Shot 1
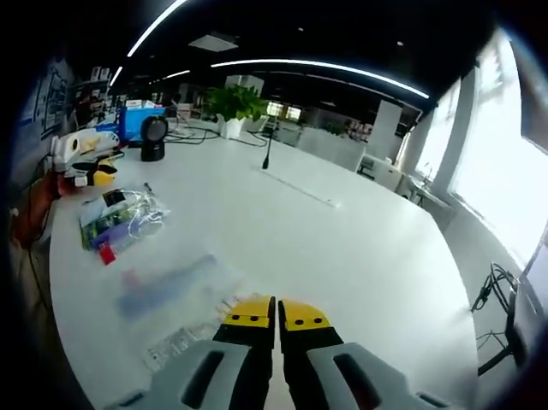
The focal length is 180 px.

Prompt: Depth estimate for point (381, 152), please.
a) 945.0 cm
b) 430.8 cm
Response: b

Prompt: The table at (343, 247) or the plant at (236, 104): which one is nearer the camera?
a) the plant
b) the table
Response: b

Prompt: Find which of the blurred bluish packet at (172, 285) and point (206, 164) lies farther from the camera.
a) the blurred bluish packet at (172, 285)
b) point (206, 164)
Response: b

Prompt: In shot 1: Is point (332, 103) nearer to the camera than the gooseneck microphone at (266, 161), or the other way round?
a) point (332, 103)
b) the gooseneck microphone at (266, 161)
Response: b

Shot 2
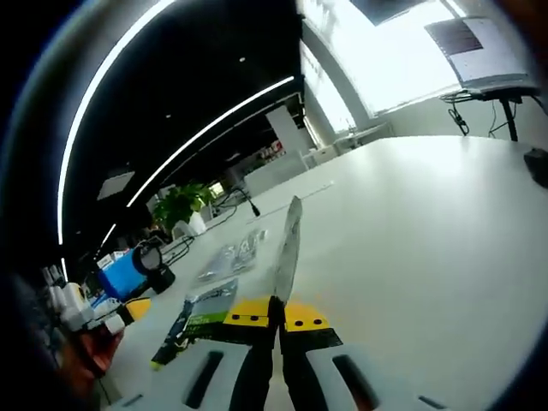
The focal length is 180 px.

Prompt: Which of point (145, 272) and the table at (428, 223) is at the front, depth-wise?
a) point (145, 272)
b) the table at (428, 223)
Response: b

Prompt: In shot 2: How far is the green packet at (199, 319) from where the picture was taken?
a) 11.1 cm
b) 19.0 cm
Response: b

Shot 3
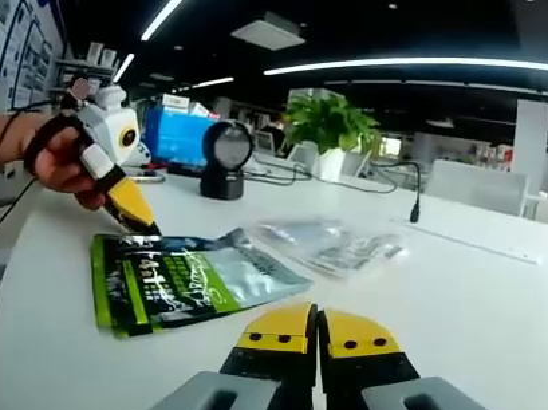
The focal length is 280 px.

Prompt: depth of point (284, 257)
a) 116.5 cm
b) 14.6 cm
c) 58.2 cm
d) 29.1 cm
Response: d

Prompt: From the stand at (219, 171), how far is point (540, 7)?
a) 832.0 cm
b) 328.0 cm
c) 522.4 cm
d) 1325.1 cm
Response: b

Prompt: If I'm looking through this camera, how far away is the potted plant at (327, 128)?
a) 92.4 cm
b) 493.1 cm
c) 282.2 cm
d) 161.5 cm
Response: a

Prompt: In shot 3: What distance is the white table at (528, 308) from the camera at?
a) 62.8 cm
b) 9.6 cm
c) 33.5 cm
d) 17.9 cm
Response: d

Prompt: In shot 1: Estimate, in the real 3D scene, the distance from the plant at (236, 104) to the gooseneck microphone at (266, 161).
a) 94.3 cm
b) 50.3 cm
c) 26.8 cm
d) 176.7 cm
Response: b

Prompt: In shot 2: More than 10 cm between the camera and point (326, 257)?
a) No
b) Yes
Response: b

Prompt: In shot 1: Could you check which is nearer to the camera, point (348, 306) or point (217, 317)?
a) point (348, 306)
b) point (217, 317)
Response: b

